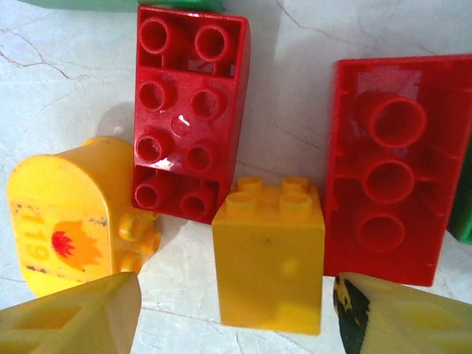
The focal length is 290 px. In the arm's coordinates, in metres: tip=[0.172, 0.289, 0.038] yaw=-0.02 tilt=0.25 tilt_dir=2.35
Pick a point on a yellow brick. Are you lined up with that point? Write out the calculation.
Yellow brick: pixel (269, 258)
Spot straight below the gripper: (237, 287)
Offset right in the image ≈ 0.010 m
Offset up in the image ≈ 0.014 m
Image right, in the arm's axes = (cos(yaw), sin(yaw)) = (cos(-0.02), sin(-0.02)) = (1.000, -0.020)
Image up, in the arm's axes = (-sin(yaw), cos(yaw)) = (0.020, 1.000)
Move = offset right * image right + offset up * image up = 0.010 * (1.000, -0.020) + 0.014 * (0.020, 1.000) = (0.010, 0.014) m
Goal = tip + move = (0.172, 0.289) + (0.010, 0.014) = (0.182, 0.303) m
Distance to move = sqrt(0.010^2 + 0.014^2) = 0.017 m
Lined up (within 0.02 m)? 0.017 < 0.02, so yes
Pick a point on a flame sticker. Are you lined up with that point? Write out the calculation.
Flame sticker: pixel (78, 245)
Spot straight below the gripper: (237, 287)
Offset right in the image ≈ -0.054 m
Offset up in the image ≈ 0.011 m
Image right, in the arm's axes = (cos(yaw), sin(yaw)) = (cos(-0.02), sin(-0.02)) = (1.000, -0.020)
Image up, in the arm's axes = (-sin(yaw), cos(yaw)) = (0.020, 1.000)
Move = offset right * image right + offset up * image up = -0.054 * (1.000, -0.020) + 0.011 * (0.020, 1.000) = (-0.054, 0.012) m
Goal = tip + move = (0.172, 0.289) + (-0.054, 0.012) = (0.118, 0.301) m
Distance to move = sqrt((-0.054)^2 + 0.012^2) = 0.055 m
Lined up (within 0.02 m)? 0.055 >= 0.02, so no
